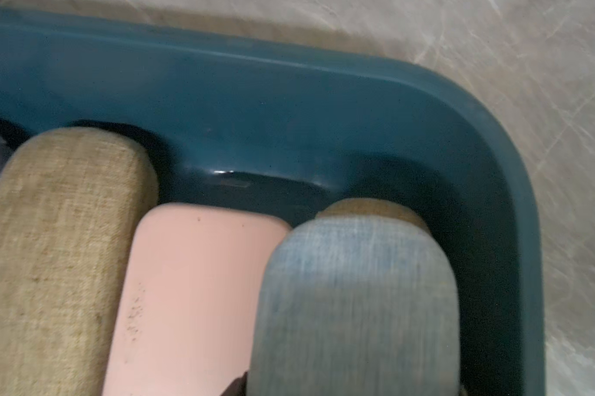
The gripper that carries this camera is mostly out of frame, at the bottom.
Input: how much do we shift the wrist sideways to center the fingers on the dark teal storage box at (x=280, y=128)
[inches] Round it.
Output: 1 inch left
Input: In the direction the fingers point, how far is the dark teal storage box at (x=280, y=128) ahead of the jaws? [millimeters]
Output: 66 millimeters
